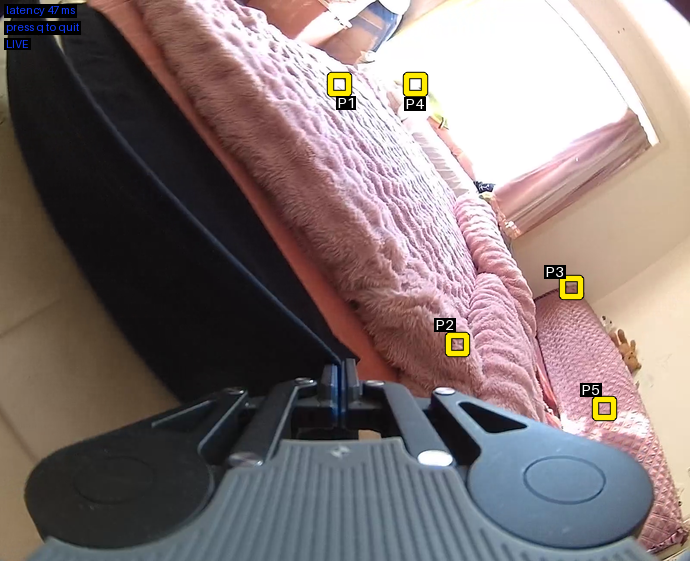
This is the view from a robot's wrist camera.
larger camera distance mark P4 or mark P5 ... mark P4
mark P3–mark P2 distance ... 78 inches
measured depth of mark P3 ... 73 inches
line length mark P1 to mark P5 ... 68 inches
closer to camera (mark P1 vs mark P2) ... mark P2
